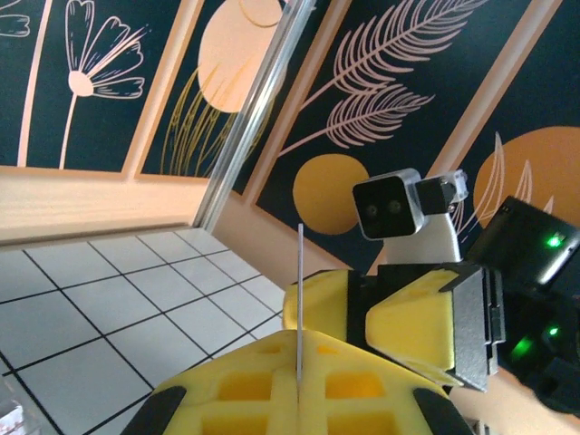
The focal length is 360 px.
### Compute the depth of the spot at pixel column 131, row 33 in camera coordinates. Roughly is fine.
527 millimetres

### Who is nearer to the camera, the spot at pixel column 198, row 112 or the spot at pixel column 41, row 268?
The spot at pixel column 41, row 268

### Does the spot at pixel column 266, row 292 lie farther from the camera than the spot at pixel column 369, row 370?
Yes

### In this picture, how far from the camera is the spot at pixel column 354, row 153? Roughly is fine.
758 millimetres

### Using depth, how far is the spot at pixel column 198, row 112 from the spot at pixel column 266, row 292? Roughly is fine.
391 millimetres

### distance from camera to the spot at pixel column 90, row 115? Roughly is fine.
541 millimetres

